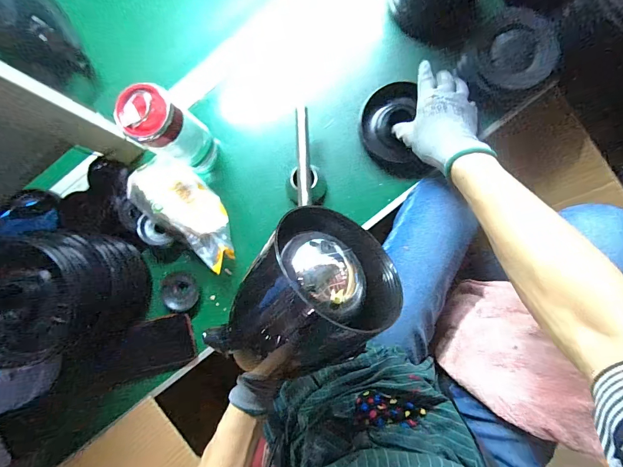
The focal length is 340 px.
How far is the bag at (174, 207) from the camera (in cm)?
51.7
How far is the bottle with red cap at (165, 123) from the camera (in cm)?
46.1
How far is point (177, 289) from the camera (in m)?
0.528
